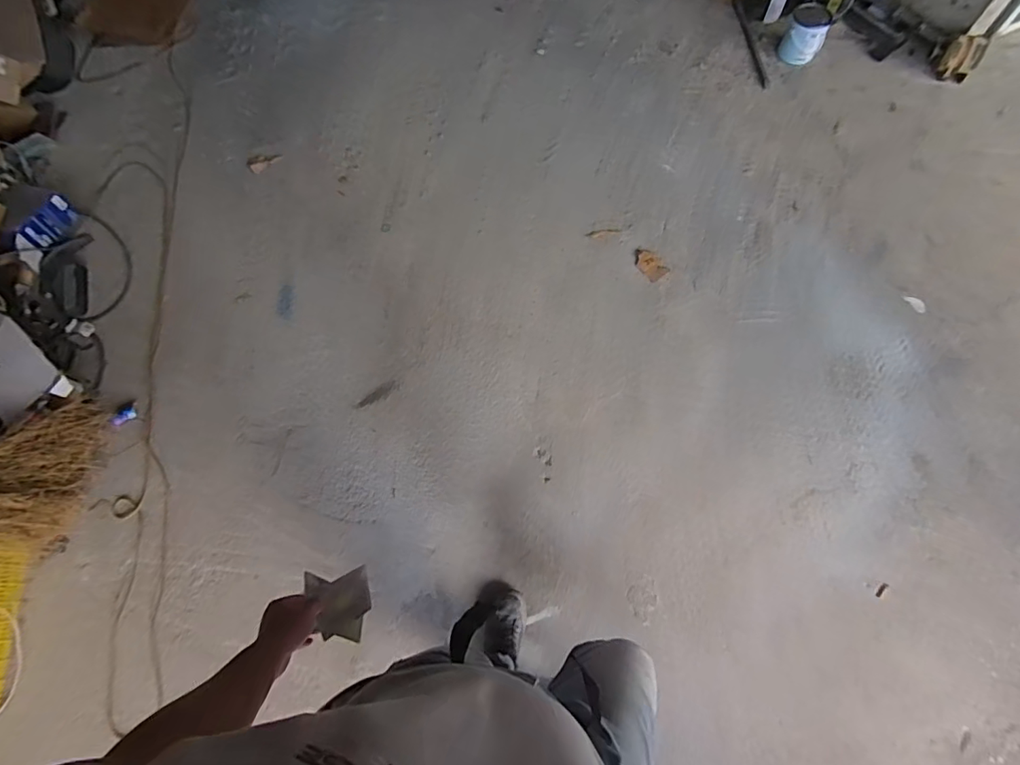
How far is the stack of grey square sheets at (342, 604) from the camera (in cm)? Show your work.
Opposite edges: (358, 566), (358, 642)
Real size ≈ 12.7 cm
Size in pixels = 642 − 566 = 76 px
Focal length ≈ 490 px
Depth = focal length × real size ÷ size in pixels = 490 × 12.7 ÷ 76 = 81.9 cm
